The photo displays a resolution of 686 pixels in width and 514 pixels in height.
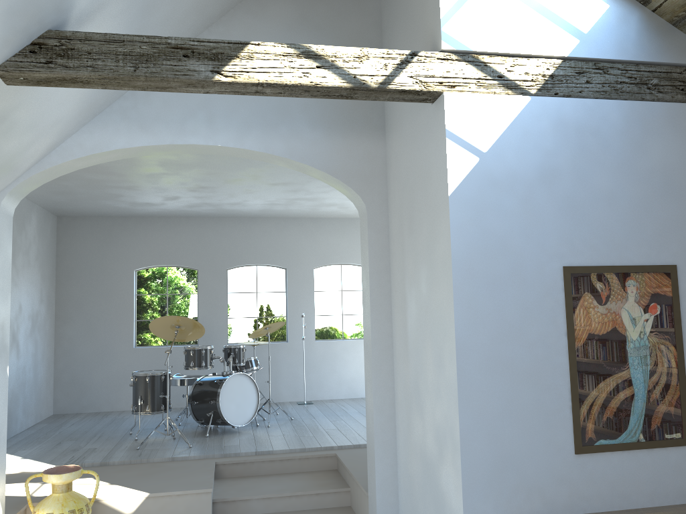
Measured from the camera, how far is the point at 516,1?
3518 mm

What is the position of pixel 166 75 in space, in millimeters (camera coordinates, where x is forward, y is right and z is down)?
(3104, -922, -950)

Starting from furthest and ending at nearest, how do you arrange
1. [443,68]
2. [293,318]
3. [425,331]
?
[293,318] → [425,331] → [443,68]

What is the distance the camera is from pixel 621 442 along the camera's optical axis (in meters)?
3.35

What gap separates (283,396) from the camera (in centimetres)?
934

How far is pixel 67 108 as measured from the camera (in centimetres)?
383

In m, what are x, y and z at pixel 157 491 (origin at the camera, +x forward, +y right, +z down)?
(4.76, -1.49, 1.88)

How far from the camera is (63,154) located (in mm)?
4168

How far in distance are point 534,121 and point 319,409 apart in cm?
598

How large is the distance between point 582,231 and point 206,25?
119 inches

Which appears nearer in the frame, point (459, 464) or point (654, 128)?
point (459, 464)

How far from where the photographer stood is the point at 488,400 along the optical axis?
3.24m

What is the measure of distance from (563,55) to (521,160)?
2.36ft

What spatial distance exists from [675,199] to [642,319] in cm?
77

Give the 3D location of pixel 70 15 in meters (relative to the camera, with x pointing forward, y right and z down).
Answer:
(3.07, -1.41, -1.25)

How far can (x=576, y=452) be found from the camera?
3290 millimetres

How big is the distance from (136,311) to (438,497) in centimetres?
679

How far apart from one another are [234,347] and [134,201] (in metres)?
2.48

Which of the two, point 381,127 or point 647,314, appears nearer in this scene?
point 647,314

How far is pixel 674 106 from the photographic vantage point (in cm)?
365

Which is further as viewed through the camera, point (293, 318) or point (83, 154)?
point (293, 318)

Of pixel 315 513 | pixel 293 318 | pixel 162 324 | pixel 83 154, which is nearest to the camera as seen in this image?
pixel 83 154

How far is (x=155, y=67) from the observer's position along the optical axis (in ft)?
10.2
